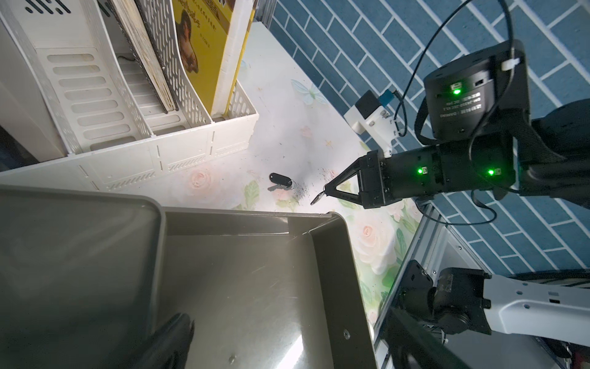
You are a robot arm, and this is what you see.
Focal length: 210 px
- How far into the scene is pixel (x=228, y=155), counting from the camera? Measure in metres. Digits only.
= 0.396
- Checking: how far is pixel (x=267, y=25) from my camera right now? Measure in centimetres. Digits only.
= 64.9
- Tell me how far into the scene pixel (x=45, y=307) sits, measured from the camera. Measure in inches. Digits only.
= 3.5
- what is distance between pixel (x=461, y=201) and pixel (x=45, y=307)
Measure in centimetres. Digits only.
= 74.0
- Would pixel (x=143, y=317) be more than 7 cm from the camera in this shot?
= yes
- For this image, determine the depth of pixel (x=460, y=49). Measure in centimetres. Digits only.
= 41.4
